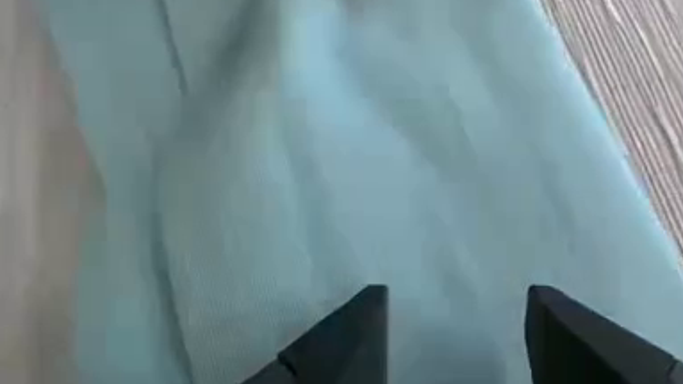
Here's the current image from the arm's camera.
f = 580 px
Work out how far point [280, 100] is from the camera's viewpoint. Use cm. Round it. 17 cm
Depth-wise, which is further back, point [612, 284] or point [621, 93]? point [621, 93]
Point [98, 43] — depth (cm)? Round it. 19 cm
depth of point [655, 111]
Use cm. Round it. 16 cm
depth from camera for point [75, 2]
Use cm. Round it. 20 cm
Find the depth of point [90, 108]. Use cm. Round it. 18 cm
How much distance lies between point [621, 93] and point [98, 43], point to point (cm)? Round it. 16 cm
